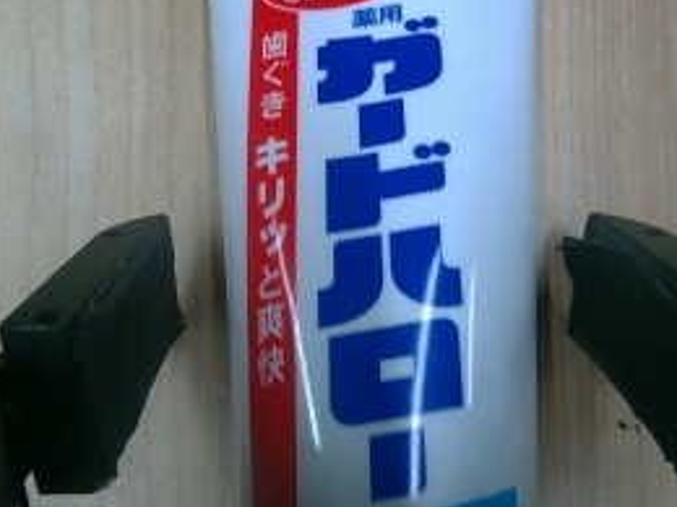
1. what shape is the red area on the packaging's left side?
Long, narrow vertical strip
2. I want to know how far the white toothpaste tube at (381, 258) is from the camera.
About 8.3 cm
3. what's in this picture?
A white tube with blue and red Japanese lettering and a red stripe lies on a light wood-grain surface between two black gripper fingers.
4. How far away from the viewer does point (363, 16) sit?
About 8.9 cm
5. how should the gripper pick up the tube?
Gently by its sides, without squeezing hard.
